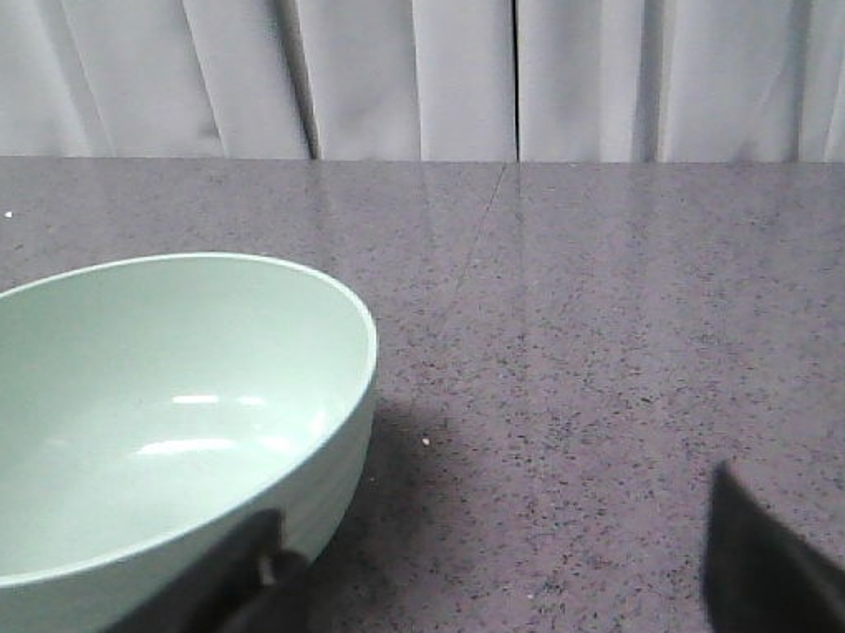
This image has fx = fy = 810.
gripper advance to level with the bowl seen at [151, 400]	25.7 cm.
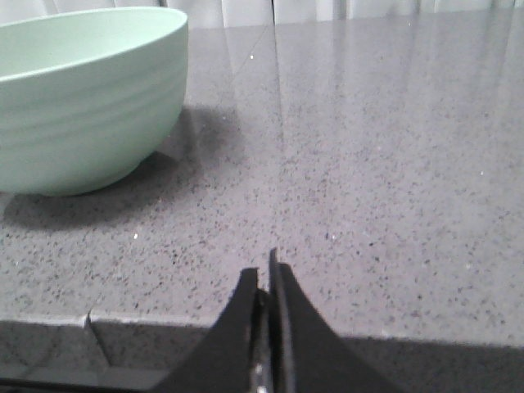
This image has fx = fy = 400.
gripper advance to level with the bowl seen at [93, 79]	11.1 cm.
